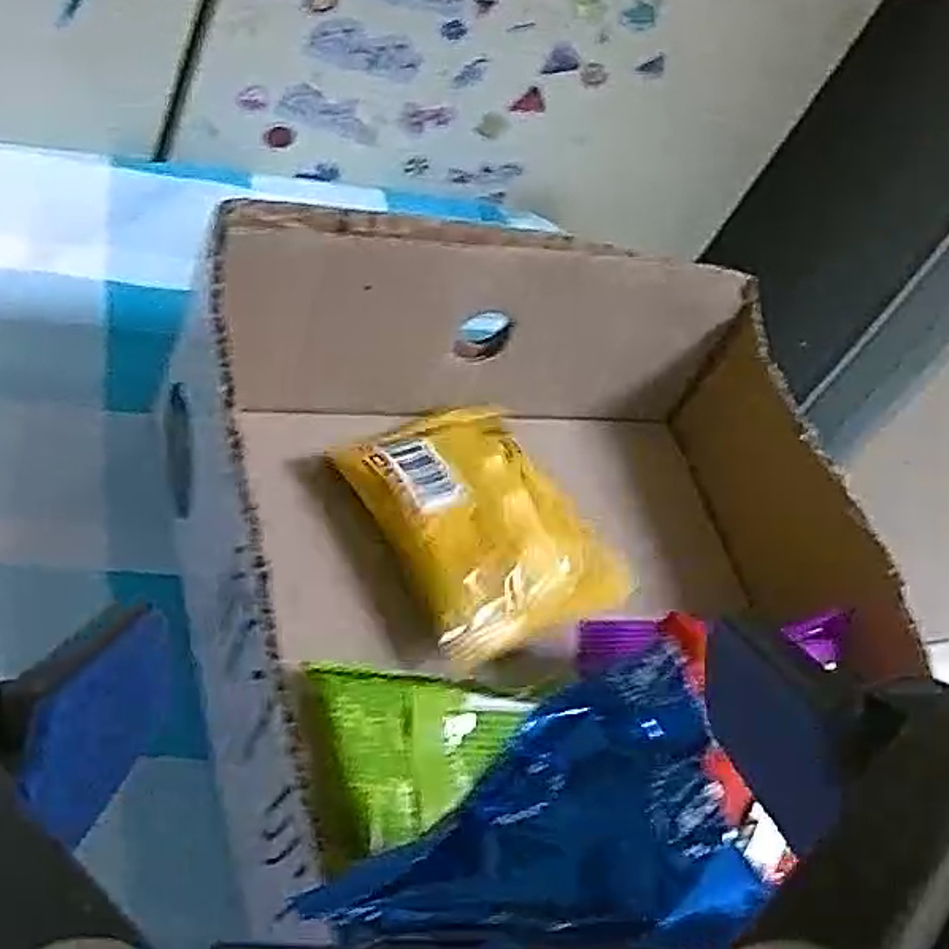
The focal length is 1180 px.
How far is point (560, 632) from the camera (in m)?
0.348
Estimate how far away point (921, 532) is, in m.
0.644
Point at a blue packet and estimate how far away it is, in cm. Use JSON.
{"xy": [573, 837], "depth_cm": 20.5}
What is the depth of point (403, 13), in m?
0.413
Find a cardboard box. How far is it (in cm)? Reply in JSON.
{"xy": [478, 281], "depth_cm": 35.4}
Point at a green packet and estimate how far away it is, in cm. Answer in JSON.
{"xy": [399, 741], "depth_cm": 28.6}
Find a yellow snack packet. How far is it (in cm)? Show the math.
Position in the image: (478, 519)
Edges: (420, 420), (550, 638)
Size in the image = √((550 − 420)² + (638 − 420)²) = 254 px
Actual size ≈ 7.6 cm
Depth = focal length × actual size / size in the image = 1180 × 7.6 / 254 = 35.3 cm
